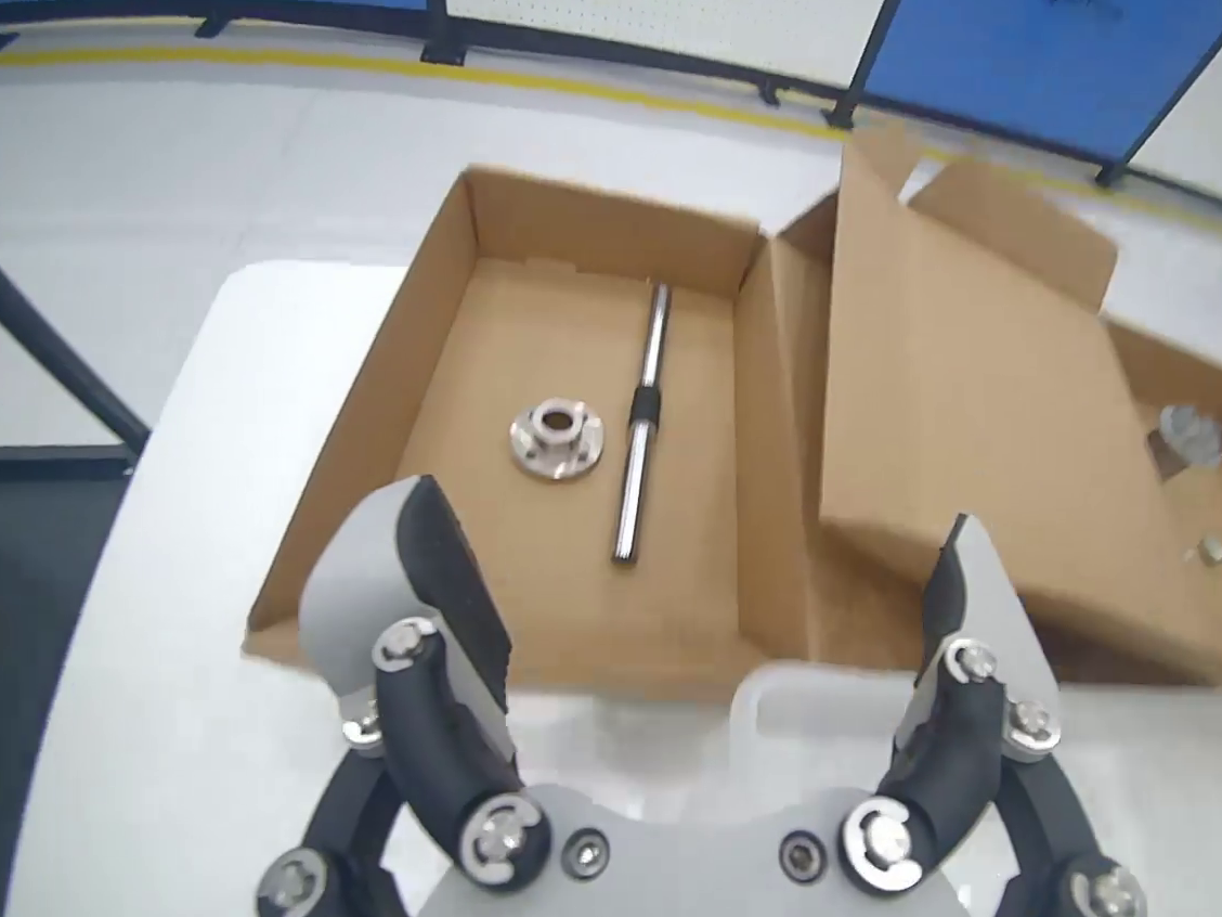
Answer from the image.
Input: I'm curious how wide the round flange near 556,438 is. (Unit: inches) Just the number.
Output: 2.2
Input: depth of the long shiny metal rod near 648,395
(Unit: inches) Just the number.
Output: 13.4
